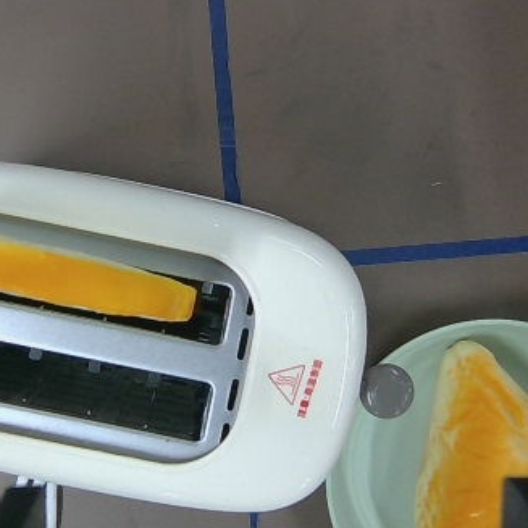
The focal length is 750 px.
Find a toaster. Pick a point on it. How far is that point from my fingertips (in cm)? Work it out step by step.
Where the fingertips would meet: pixel (270, 501), depth ≈ 16.0 cm
Toaster: pixel (222, 407), depth ≈ 31.7 cm
Ahead = object depth − fingertip depth = 31.7 − 16.0 = 15.7 cm
Right of the fingertips ≈ -1.0 cm
Down from the fingertips ≈ 1.9 cm
Distance = √(ahead² + right² + down²) = √(15.7² + (-1.0)² + 1.9²) = 15.8 cm
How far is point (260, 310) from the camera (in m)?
0.31
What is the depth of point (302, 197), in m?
0.47
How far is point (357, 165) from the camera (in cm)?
46.8
